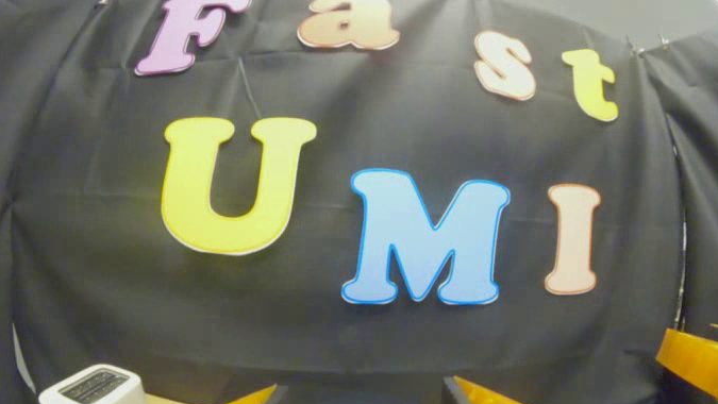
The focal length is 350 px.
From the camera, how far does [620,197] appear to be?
31.89 inches

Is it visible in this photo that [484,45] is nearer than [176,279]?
No

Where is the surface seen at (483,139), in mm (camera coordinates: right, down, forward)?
(296, -175, 767)

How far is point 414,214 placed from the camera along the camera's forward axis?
0.72 metres

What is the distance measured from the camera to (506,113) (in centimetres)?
78.0

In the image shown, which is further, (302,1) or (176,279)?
(302,1)

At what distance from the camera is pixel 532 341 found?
739 mm

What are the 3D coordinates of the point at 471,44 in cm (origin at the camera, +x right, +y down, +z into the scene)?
(29.7, -48.8, 78.7)

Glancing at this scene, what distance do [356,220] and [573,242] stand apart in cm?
57.9

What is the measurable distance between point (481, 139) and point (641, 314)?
0.86 metres

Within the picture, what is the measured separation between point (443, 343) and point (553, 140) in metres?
0.66

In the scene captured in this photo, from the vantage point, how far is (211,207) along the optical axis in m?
0.69

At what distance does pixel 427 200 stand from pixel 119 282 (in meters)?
0.76

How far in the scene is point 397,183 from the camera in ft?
2.36

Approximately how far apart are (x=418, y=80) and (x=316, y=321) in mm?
673

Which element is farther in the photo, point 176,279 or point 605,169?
point 605,169

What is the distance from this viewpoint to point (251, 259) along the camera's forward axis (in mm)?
688

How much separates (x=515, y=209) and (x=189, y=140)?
2.562 ft

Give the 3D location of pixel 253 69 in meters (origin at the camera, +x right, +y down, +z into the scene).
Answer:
(-0.251, -0.370, 0.742)

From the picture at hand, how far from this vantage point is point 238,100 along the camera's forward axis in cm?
73.0

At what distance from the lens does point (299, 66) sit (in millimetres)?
752
